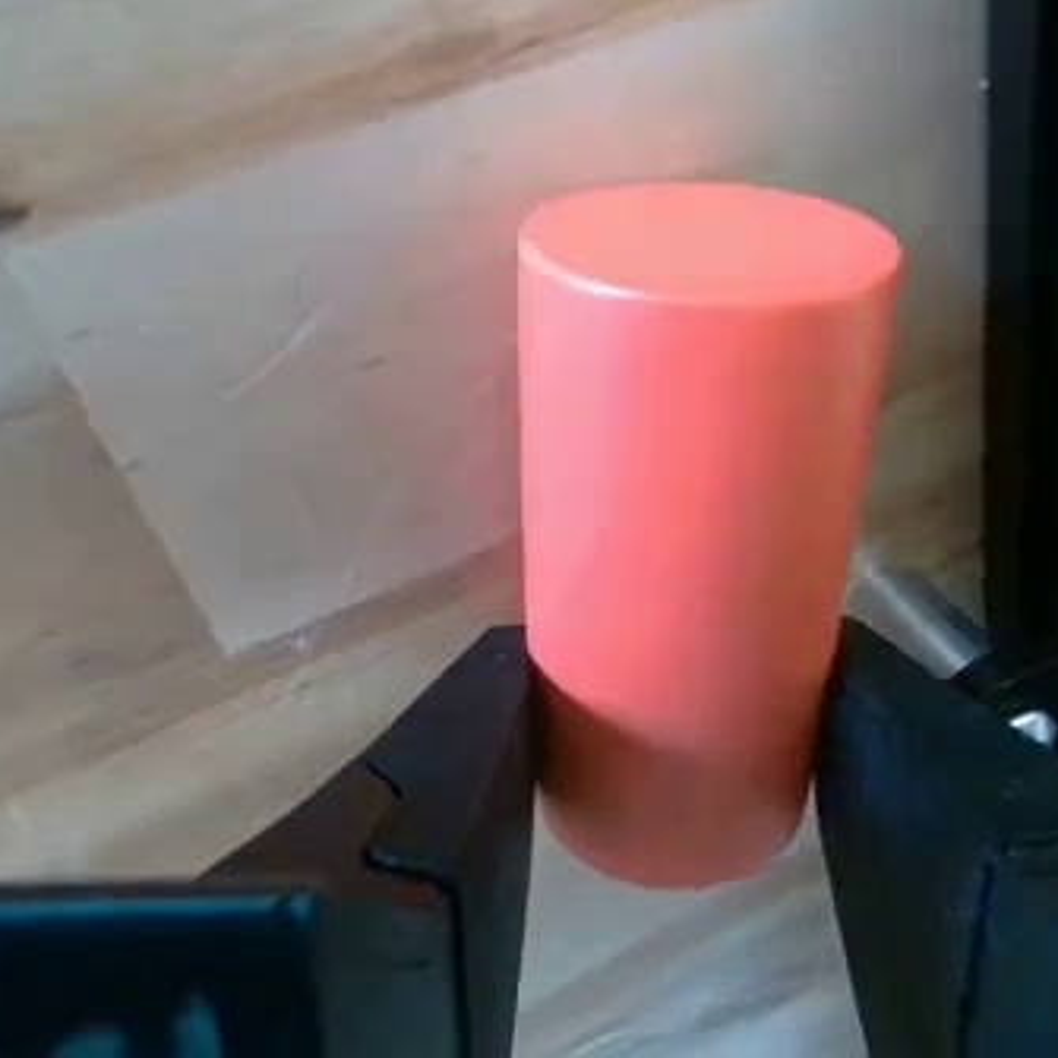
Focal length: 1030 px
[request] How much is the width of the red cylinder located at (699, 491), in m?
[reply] Approximately 0.03 metres.
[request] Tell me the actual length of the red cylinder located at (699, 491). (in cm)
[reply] Approximately 6 centimetres.
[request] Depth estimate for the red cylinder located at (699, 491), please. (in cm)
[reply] Approximately 8 centimetres.
